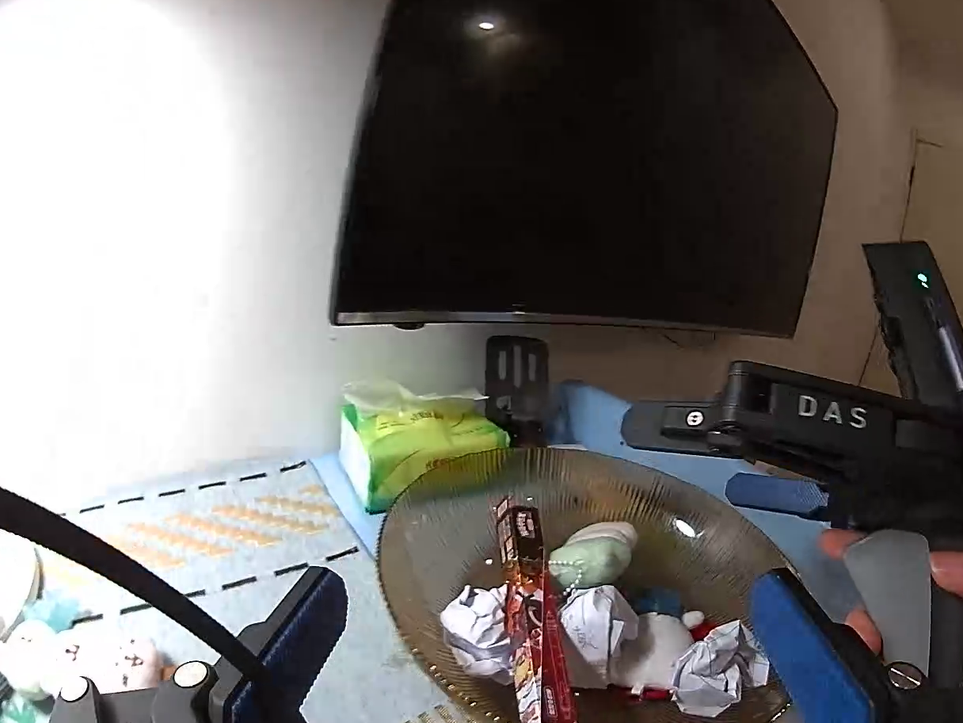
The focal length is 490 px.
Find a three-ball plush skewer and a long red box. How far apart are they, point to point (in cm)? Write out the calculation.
Three-ball plush skewer: at (597, 546), depth ≈ 30.0 cm
Long red box: at (534, 638), depth ≈ 23.4 cm
Offset across the image ≈ 5.1 cm
Depth offset = 30.0 − 23.4 = 6.6 cm
Straight-line distance = √(offset across the image² + depth offset²) = √(5.1² + 6.6²) = 8.3 cm
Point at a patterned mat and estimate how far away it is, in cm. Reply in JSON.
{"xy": [234, 503], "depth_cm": 33.8}
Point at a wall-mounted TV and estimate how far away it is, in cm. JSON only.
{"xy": [589, 123], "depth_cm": 35.5}
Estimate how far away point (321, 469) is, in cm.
41.6
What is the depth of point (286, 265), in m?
0.347
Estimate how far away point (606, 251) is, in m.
0.434
